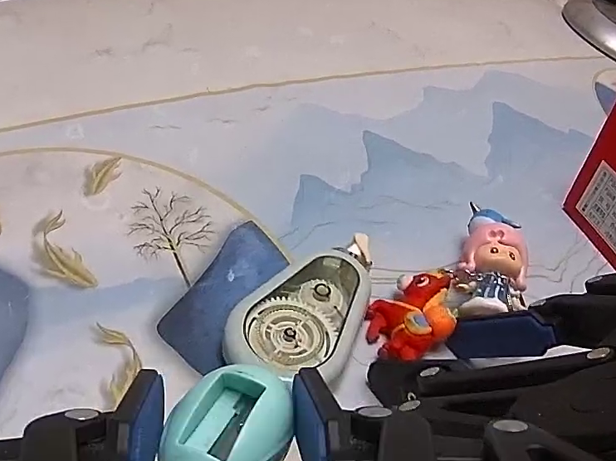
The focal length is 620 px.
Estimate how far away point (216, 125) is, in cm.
36.5
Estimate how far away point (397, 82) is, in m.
0.433
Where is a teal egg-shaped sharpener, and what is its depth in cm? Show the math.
Pixel: (226, 438)
Edges: (175, 406), (282, 459)
Size in the image = √((282 - 175)² + (459 - 406)²) = 119 px
True size ≈ 2.7 cm
Depth = focal length · true size / size in the image = 620 · 2.7 / 119 = 14.1 cm
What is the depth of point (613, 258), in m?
0.318
